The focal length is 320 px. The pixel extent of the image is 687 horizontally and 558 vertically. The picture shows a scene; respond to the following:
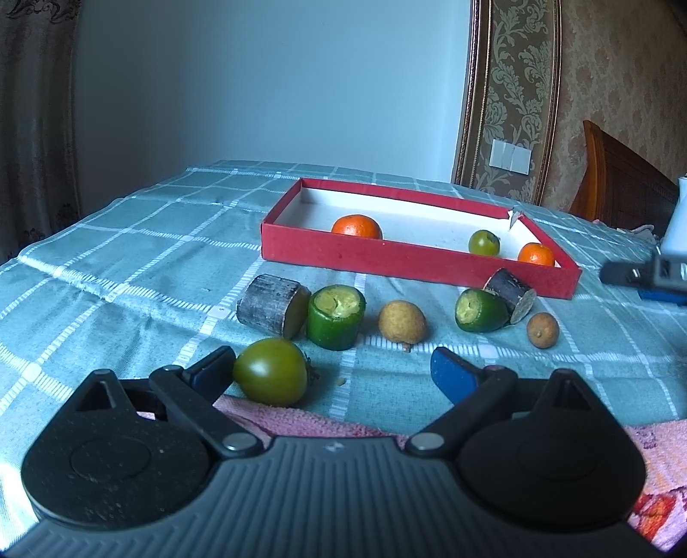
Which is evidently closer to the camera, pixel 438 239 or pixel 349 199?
pixel 438 239

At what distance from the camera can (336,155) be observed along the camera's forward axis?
90.2 centimetres

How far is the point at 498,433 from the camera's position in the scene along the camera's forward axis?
0.059 m

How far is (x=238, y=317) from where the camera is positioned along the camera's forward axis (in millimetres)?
184

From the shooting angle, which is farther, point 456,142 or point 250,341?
point 456,142

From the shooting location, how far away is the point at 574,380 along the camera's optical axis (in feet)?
0.242

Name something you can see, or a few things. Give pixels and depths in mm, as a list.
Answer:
- checked tablecloth (128, 266): 240 mm
- pink towel (300, 419): 123 mm

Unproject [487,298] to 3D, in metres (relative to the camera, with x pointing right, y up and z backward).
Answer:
(0.106, -0.017, -0.204)

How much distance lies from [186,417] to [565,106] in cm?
140.2

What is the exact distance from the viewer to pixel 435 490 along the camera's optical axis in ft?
0.152

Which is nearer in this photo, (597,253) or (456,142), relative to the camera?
(597,253)

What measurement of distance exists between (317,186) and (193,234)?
0.183m

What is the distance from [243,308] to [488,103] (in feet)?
3.212

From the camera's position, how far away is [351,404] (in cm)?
15.0

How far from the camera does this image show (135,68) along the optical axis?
0.669m

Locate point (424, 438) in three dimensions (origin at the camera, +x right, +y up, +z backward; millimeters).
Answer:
(20, -37, -63)

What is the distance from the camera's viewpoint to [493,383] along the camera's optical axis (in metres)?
0.084
